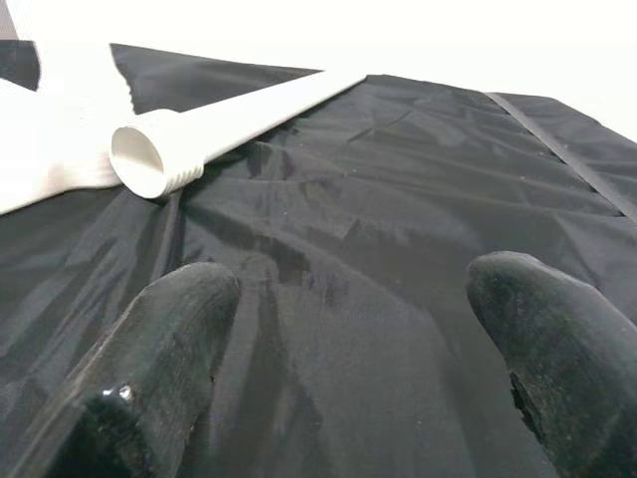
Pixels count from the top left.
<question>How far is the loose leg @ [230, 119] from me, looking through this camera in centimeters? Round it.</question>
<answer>It's 31 cm away.</answer>
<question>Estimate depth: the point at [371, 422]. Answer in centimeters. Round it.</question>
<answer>Around 16 cm.</answer>
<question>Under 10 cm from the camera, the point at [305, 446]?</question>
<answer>No.</answer>
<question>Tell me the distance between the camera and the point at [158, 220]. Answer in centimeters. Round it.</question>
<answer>The camera is 25 cm from the point at [158, 220].</answer>
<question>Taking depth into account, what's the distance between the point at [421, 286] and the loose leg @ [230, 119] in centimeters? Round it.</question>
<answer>About 20 cm, straight-line.</answer>
